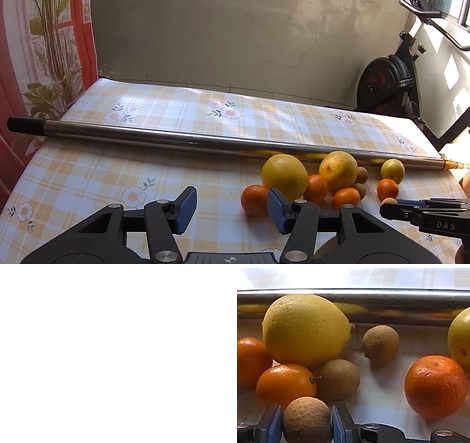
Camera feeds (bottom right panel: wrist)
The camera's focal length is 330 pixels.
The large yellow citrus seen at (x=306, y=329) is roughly 6.3 centimetres across.
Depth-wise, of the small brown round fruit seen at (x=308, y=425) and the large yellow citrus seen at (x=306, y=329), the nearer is the small brown round fruit.
